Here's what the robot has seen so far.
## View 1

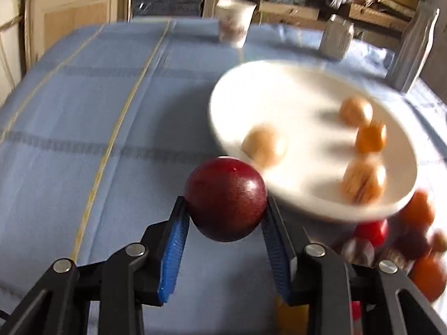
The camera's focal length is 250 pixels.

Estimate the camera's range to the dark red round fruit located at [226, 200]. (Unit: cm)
10.1 cm.
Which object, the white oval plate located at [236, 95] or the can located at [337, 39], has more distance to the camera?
The can.
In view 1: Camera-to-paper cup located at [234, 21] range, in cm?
42.3 cm.
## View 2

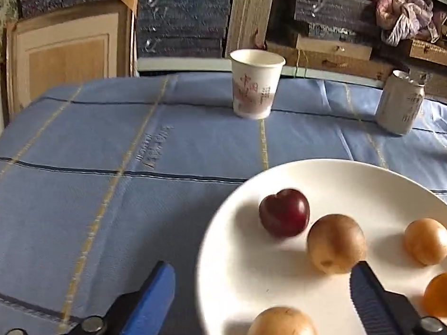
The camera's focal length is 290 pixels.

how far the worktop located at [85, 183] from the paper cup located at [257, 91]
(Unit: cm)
23.7 cm.
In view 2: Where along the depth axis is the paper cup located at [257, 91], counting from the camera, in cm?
36.5 cm.
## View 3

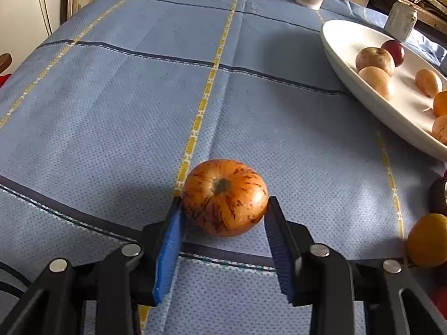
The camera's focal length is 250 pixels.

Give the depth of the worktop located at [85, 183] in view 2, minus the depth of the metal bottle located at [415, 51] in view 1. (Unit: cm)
-10.9 cm.
